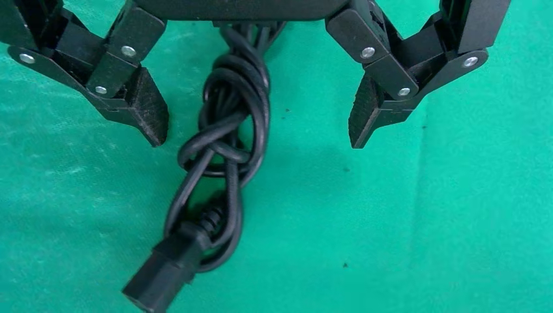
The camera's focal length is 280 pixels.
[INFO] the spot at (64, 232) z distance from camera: 6.1 in
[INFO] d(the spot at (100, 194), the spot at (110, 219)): 0.6 in
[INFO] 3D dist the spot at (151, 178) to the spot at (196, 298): 2.9 in
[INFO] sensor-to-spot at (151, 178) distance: 6.6 in
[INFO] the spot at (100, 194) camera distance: 6.4 in
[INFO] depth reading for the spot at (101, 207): 6.4 in
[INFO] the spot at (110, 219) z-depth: 6.4 in
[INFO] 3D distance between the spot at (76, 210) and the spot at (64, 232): 0.5 in
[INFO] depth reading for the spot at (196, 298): 6.3 in
